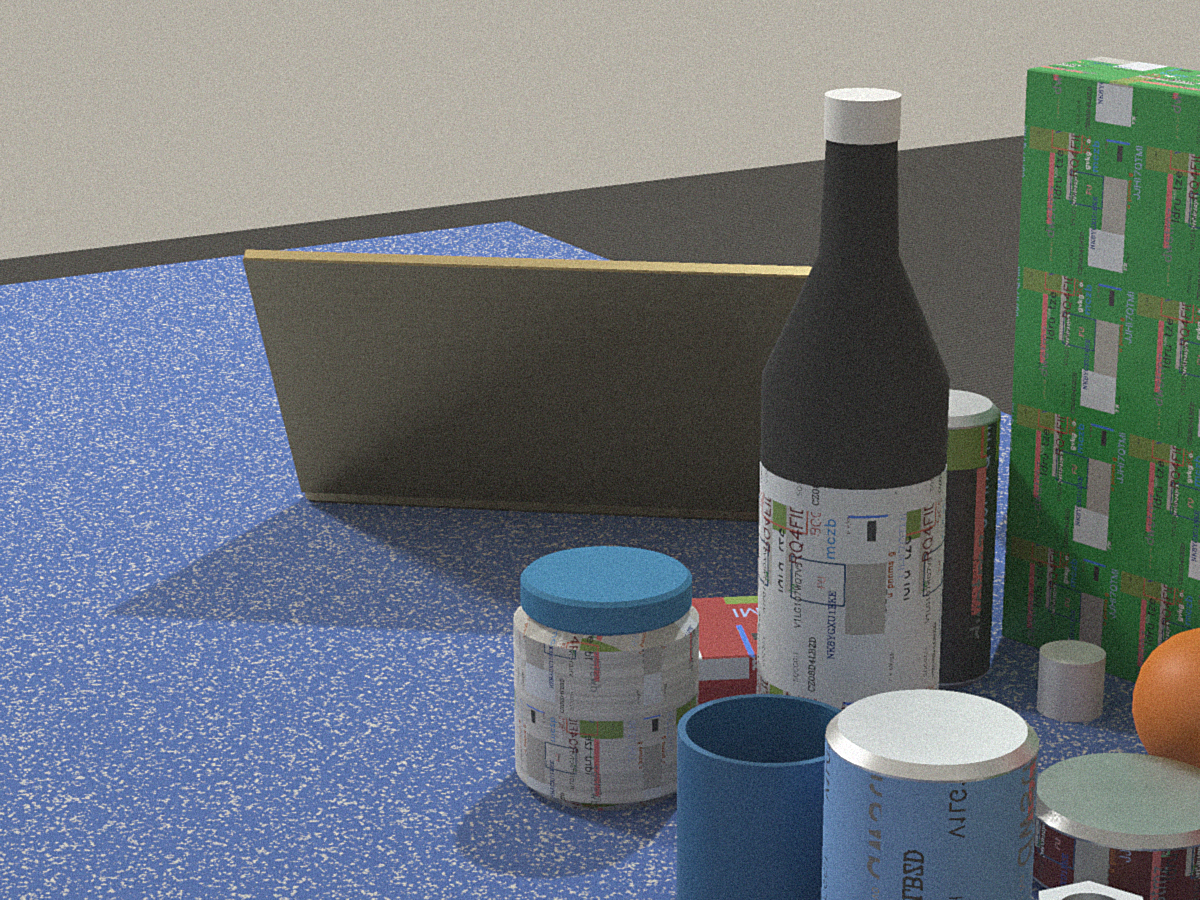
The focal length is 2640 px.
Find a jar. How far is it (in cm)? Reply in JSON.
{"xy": [603, 675], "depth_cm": 108.7}
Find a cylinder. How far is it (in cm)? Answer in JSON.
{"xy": [1071, 681], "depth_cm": 119.4}
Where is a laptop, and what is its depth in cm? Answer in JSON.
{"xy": [522, 380], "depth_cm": 140.6}
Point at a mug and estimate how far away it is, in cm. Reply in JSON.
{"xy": [751, 804], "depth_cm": 96.5}
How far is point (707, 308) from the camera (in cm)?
134.7
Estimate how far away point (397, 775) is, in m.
1.147
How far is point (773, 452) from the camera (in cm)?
106.1
